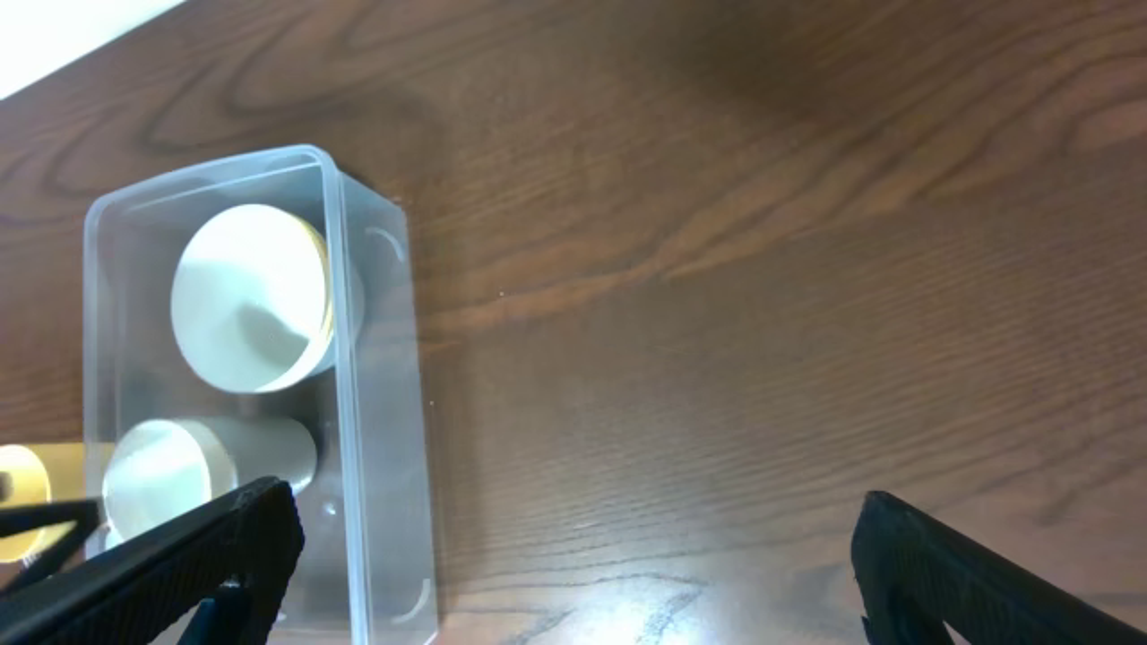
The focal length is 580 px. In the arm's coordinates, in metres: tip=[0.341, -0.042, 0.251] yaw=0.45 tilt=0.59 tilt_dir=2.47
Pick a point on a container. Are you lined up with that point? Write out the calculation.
Container: pixel (361, 592)
Spot straight below the gripper: (693, 421)
Offset right in the image: about -0.160 m
Offset up in the image: about -0.086 m
Image right, in the arm's axes = (cos(yaw), sin(yaw)) = (cos(0.45), sin(0.45)) = (0.900, 0.435)
Image up, in the arm's axes = (-sin(yaw), cos(yaw)) = (-0.435, 0.900)
Move = offset right * image right + offset up * image up = -0.160 * (0.900, 0.435) + (-0.086) * (-0.435, 0.900) = (-0.107, -0.147) m
New position = tip + move = (0.341, -0.042) + (-0.107, -0.147) = (0.234, -0.189) m
Distance to move = sqrt((-0.107)^2 + (-0.147)^2) = 0.182 m
Lined up (within 0.02 m)? 0.182 >= 0.02, so no
